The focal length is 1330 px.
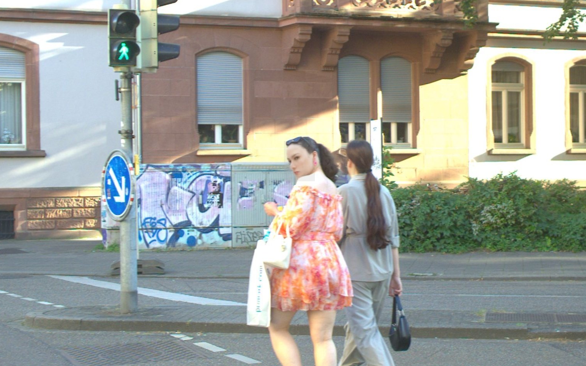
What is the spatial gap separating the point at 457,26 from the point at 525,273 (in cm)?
1181

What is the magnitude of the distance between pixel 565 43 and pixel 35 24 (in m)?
13.7

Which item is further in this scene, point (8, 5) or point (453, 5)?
point (453, 5)

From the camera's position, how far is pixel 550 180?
29.1m

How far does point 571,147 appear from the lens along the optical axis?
3395cm

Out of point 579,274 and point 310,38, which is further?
point 310,38

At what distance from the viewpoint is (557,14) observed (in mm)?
33729

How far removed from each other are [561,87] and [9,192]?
14.4 m

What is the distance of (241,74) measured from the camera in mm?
30141

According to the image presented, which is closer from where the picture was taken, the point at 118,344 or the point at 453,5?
the point at 118,344

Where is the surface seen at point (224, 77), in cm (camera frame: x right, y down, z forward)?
(-154, -236, 2996)

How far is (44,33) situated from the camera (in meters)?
28.1

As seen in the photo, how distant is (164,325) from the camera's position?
12036 millimetres

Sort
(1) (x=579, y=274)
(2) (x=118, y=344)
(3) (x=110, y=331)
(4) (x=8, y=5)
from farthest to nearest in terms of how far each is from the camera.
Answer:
(4) (x=8, y=5) → (1) (x=579, y=274) → (3) (x=110, y=331) → (2) (x=118, y=344)

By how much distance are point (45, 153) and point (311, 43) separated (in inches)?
256

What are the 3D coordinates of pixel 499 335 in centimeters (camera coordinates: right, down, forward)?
(179, 131, 1150)

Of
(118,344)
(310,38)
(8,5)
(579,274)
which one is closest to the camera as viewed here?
(118,344)

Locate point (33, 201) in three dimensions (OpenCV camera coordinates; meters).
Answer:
(-5.48, 0.38, 28.01)

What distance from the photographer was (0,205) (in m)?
27.8

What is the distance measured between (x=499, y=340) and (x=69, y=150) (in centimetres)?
1828

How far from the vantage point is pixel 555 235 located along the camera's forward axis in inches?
938

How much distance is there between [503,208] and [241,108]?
27.3 ft

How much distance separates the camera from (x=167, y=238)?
24707 millimetres
